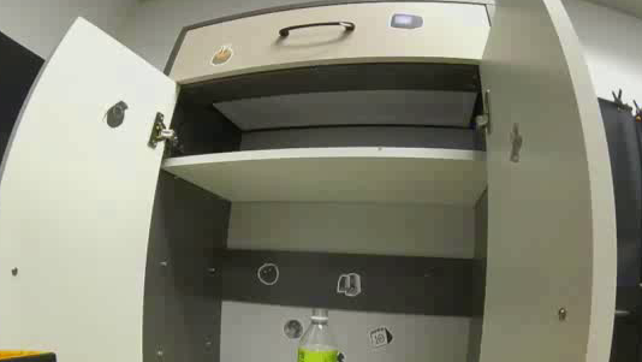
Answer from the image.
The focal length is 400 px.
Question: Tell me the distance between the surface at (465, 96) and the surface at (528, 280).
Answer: Approximately 42.5 centimetres

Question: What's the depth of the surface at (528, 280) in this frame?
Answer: Approximately 25.0 centimetres

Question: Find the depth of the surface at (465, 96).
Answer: Approximately 59.0 centimetres

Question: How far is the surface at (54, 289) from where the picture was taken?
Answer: Approximately 34.1 centimetres

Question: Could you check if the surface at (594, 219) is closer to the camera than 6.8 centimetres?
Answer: Nope

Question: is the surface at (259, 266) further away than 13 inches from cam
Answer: Yep

